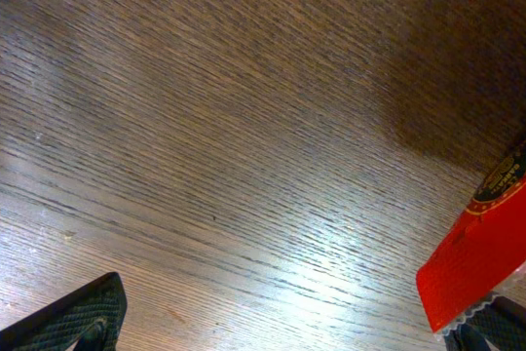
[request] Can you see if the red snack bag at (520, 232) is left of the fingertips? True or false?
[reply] False
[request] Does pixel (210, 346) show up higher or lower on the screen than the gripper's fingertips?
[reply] Lower
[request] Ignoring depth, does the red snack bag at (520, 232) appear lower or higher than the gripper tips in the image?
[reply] Higher
